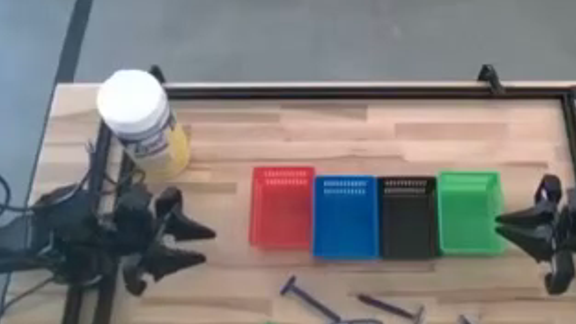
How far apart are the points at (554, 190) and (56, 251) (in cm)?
73.6
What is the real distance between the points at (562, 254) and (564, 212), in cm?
8.3
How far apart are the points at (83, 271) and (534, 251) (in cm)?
69.3
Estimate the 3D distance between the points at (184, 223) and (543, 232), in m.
0.529
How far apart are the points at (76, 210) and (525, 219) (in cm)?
64.0
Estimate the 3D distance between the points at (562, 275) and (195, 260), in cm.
51.2
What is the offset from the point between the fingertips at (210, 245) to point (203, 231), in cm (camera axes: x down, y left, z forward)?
-2.0, 1.5, 1.7
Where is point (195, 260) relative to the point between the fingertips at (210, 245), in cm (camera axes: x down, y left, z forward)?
1.8, 1.6, -2.3
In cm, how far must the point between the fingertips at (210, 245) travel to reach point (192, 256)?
3.7
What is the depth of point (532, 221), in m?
0.887
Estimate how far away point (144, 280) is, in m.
0.841
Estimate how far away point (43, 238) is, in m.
0.845
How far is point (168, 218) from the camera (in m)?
0.894
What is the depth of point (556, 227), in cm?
86.0
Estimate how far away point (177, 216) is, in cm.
88.7
